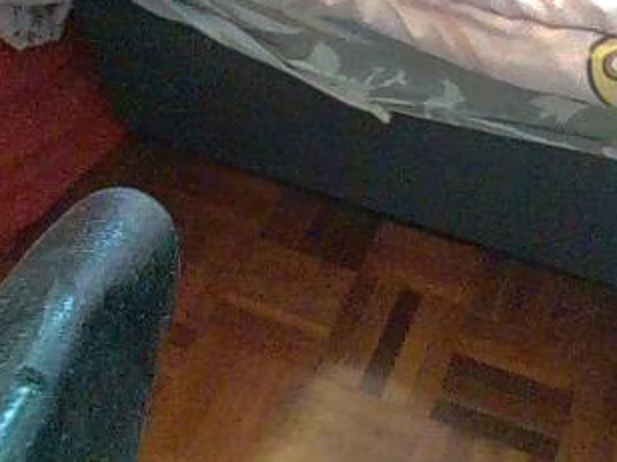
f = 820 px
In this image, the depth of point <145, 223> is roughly 0.097 m.
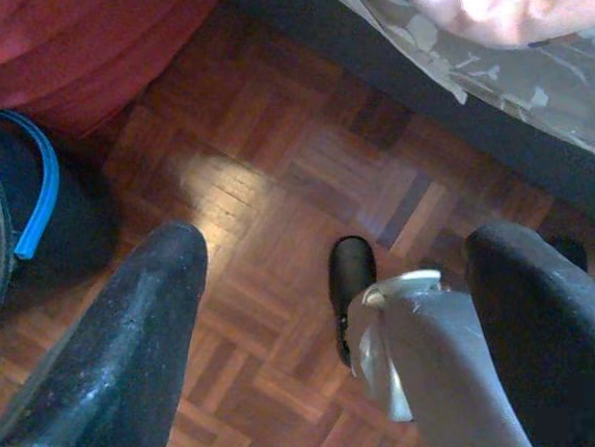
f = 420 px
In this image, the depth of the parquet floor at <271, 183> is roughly 0.622 m.
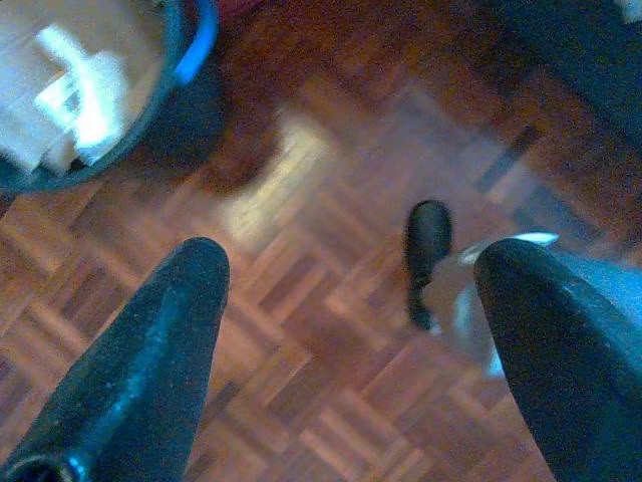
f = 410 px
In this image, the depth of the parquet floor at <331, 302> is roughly 0.638 m.
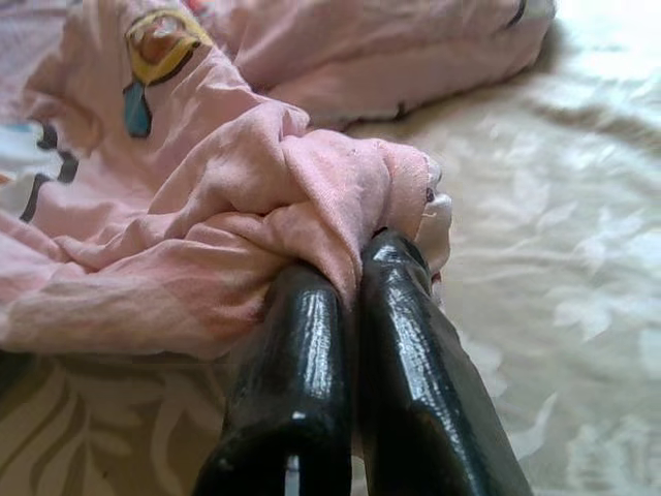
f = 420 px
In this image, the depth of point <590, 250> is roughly 0.245 m.
